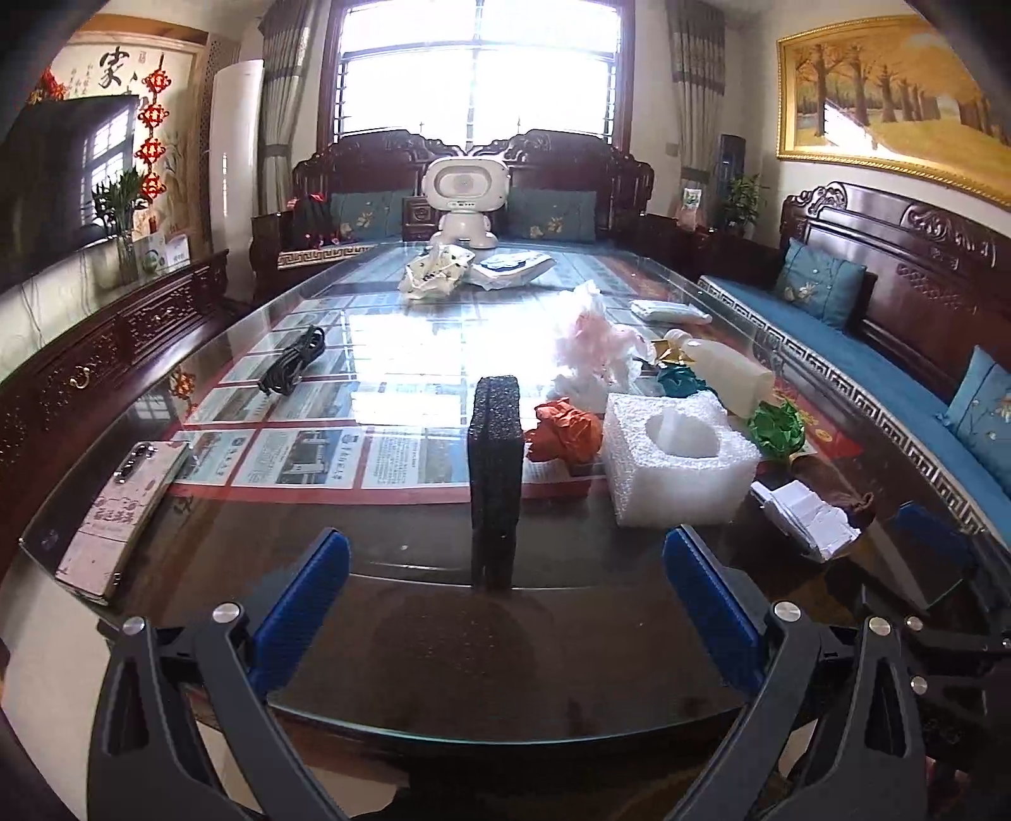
Quick check: width of the orange paper ball, in meters? Round it. (Use "n/a" if it's out of view.) -> The orange paper ball: about 0.05 metres.
Find a black foam block. Give the pixel, then the depth in meters. (Use "n/a" if it's out of view.) -> (496, 480), 0.19 metres
Where in the image do you see a white foam block, and how far from the camera (in meters)? (Use "n/a" if it's out of view.) -> (680, 465), 0.20 metres
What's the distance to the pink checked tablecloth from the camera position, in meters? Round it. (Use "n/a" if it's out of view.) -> n/a
